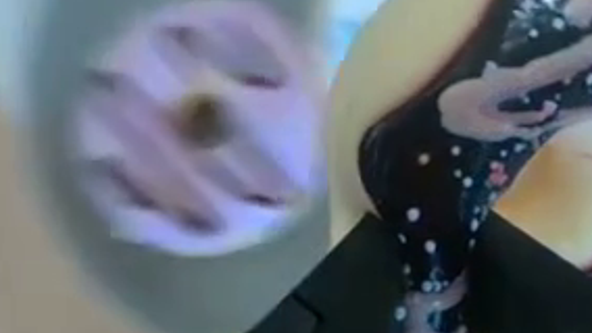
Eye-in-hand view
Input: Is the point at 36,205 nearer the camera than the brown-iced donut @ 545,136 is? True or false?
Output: False
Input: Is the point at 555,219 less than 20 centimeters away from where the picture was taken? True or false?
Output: True
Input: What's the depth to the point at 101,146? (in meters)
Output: 0.224 meters from the camera.
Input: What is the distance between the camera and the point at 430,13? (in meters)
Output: Roughly 0.098 meters.
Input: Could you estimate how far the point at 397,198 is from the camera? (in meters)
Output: Roughly 0.094 meters.
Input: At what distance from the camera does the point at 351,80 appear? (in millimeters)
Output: Approximately 105 millimeters.
